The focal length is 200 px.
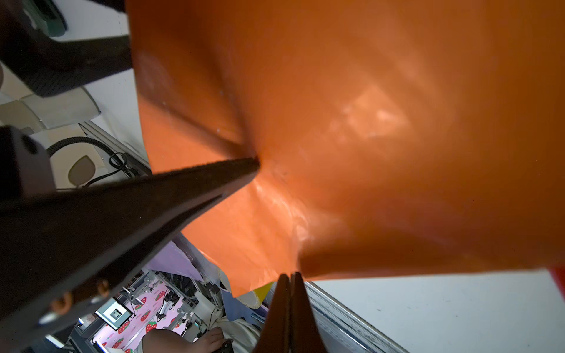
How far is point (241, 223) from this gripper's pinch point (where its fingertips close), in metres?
0.041

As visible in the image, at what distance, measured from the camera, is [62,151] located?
507 millimetres

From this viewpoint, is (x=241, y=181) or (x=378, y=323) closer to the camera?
(x=241, y=181)

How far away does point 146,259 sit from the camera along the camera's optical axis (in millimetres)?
76

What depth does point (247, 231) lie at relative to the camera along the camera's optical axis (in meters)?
0.117

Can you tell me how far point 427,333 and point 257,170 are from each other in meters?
0.253

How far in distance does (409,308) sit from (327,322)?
183mm

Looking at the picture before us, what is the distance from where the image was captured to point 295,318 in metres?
0.068

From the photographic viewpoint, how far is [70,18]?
0.238 meters

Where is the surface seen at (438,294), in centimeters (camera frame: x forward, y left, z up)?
(16.8, -12.7, -9.8)

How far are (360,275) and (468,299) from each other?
11.9 centimetres

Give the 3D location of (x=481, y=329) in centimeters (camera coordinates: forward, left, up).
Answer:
(16.4, -15.9, -12.2)

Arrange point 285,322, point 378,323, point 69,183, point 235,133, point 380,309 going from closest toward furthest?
point 285,322, point 235,133, point 380,309, point 378,323, point 69,183

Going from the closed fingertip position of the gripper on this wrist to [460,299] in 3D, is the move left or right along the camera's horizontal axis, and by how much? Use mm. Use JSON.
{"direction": "right", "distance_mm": 138}

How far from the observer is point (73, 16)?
0.233m

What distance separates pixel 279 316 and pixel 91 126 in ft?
2.055

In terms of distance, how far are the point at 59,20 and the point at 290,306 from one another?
0.403 metres

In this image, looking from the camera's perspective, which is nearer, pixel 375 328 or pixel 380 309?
pixel 380 309

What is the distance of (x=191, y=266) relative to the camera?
0.683m

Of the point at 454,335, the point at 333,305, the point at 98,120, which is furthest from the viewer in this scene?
the point at 98,120

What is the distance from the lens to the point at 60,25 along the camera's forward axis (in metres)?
0.252

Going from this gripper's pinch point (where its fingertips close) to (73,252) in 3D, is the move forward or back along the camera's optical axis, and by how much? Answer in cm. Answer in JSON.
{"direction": "back", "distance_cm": 4.7}

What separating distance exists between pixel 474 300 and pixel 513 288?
0.100ft

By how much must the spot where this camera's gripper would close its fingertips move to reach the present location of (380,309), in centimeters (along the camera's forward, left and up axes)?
(13.4, -10.7, -9.8)

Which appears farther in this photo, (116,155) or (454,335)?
(116,155)

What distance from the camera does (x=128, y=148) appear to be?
41.3cm

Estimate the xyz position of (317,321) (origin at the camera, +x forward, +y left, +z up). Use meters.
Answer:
(0.068, -0.010, -0.048)
